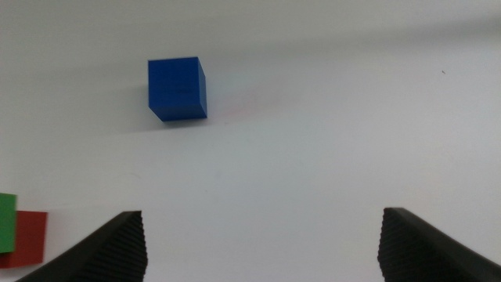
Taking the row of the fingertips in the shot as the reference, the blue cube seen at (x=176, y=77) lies above it.
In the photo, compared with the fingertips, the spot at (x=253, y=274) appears lower.
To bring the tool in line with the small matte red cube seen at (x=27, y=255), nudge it left.
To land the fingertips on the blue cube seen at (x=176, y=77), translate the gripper 8.0 centimeters to the left, 1.1 centimeters up and 25.1 centimeters forward.
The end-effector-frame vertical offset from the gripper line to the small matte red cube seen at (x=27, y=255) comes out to 14.6 centimeters down.
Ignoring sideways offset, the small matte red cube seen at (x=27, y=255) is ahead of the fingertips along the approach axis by 17.5 centimeters.
